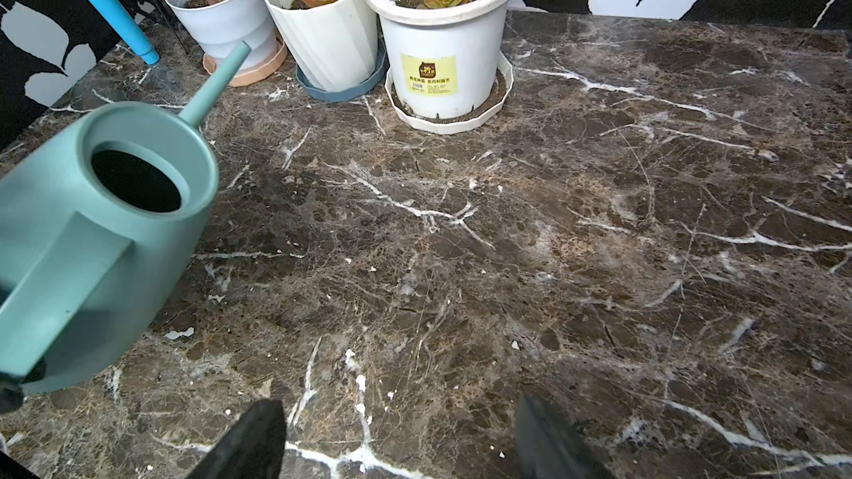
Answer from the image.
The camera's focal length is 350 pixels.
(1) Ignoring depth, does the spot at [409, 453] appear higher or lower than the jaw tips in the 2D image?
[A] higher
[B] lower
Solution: [B] lower
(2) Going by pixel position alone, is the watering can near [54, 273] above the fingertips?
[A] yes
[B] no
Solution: [A] yes
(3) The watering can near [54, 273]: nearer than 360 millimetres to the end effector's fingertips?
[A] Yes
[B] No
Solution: [A] Yes
